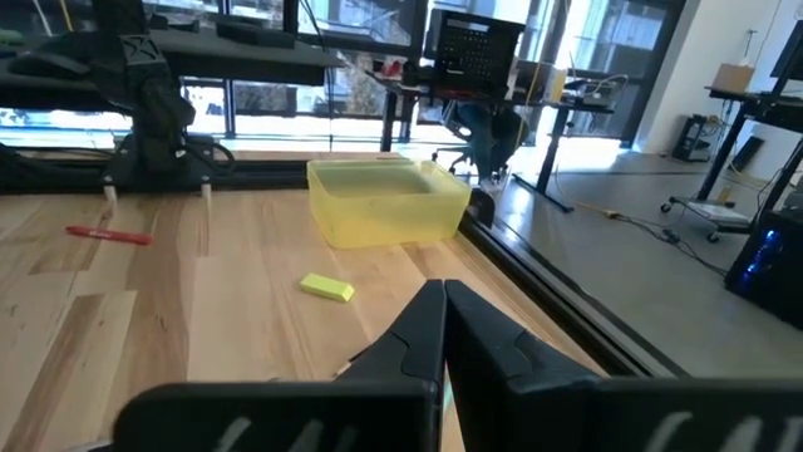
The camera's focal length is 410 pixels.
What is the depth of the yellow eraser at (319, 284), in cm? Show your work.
True size: about 5.3 cm
Edges: (301, 280), (353, 294)
Size in pixels = sqrt((353 - 301)^2 + (294 - 280)^2) = 54 px
Distance from the camera = focal length * true size / size in pixels = 410 * 5.3 / 54 = 40.2 cm
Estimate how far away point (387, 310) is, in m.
0.38
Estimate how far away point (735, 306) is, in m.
2.15
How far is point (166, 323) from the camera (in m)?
0.32
